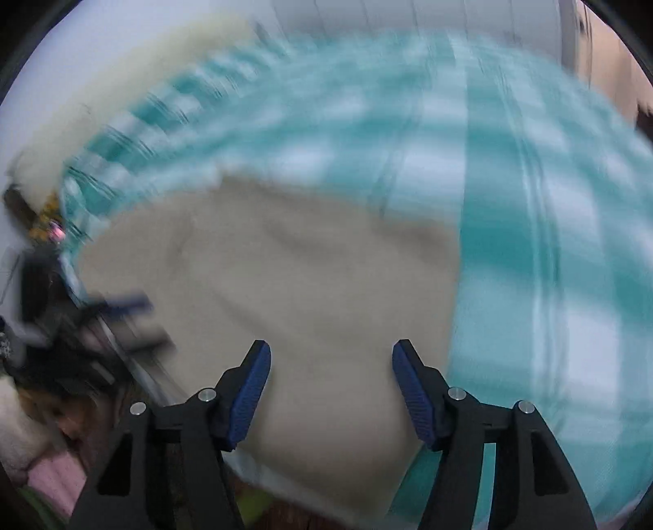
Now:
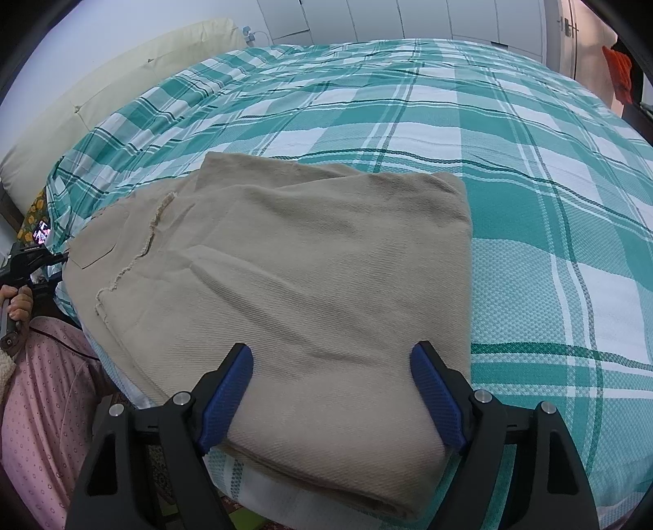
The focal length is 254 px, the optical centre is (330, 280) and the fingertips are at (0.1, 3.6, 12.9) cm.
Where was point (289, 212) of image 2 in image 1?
[297, 240]
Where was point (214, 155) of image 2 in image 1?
[230, 179]
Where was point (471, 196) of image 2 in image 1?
[468, 228]
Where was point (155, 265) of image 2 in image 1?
[173, 277]
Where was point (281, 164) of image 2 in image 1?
[292, 194]
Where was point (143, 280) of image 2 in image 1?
[162, 289]
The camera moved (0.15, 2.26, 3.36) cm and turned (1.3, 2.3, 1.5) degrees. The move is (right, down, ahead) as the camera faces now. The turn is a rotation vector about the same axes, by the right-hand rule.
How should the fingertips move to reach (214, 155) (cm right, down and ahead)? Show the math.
Same point in image 1: (230, 179)
Lens distortion: too large to triangulate
Depth ≈ 24.7 cm
Right of the camera ≈ -13.5 cm
Down from the camera ≈ -14.6 cm
Offset = (right, down, depth) - fingertips = (-13.5, -14.6, 24.7) - (0.1, 3.6, 12.9) = (-13.6, -18.2, 11.8) cm
Between the fingers? no
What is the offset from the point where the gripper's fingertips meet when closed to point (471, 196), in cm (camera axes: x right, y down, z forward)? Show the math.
Same point in image 1: (468, 228)
Lens distortion: too large to triangulate
Depth ≈ 17.7 cm
Right of the camera ≈ 11.7 cm
Down from the camera ≈ -7.0 cm
Offset = (right, down, depth) - fingertips = (11.7, -7.0, 17.7) - (0.1, 3.6, 12.9) = (11.6, -10.6, 4.8) cm
Between the fingers? no
